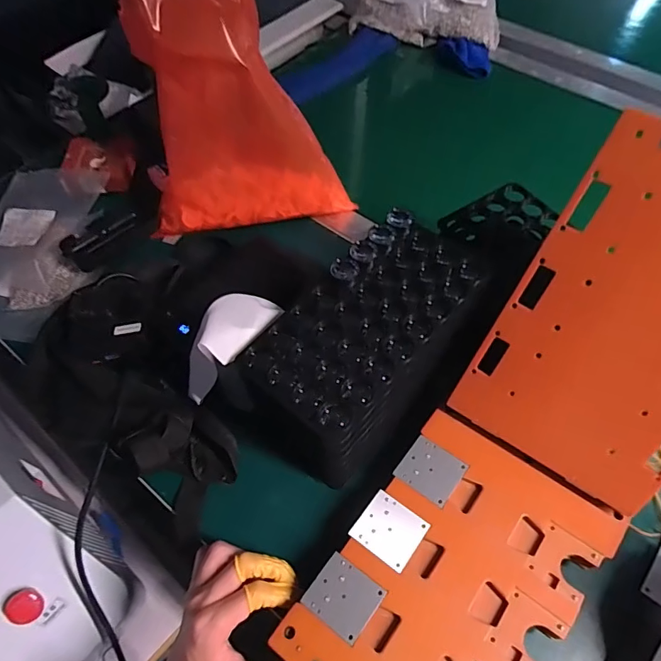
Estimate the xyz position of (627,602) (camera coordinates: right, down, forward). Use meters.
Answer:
(0.231, 0.212, 0.329)

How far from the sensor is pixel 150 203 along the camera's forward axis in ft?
1.88

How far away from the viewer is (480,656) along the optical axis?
0.947 ft

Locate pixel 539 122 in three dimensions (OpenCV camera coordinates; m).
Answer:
(0.317, -0.308, 0.738)

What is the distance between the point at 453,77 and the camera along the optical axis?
2.506 ft

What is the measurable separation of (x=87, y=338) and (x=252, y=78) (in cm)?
28.2

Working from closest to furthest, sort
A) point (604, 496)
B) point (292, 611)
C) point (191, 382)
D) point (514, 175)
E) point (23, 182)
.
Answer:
point (292, 611) < point (604, 496) < point (191, 382) < point (23, 182) < point (514, 175)

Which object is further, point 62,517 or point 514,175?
point 514,175

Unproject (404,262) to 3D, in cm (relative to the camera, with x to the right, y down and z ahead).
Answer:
(6.0, -5.1, 37.4)

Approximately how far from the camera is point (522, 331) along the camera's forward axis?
0.35m

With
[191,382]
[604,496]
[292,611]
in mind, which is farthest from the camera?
[191,382]

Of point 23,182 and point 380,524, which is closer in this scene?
point 380,524

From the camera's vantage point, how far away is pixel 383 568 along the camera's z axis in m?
0.32

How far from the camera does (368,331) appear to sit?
0.34 metres

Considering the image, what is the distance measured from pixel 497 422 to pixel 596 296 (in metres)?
0.12

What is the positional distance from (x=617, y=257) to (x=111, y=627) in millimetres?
551

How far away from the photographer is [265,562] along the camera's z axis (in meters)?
0.33

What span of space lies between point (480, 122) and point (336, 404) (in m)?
0.63

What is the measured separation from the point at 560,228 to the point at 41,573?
1.762 ft

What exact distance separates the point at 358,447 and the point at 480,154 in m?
0.59

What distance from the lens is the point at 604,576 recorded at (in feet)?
1.12

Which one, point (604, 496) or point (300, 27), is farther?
point (300, 27)

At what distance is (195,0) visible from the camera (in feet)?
1.30
